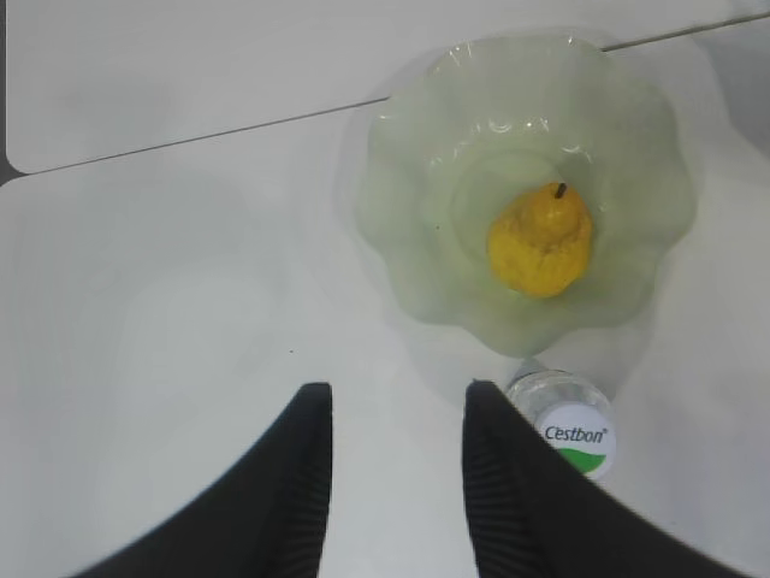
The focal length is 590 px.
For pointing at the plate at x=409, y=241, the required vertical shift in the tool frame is down.
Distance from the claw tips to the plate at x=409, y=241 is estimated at 31 cm.
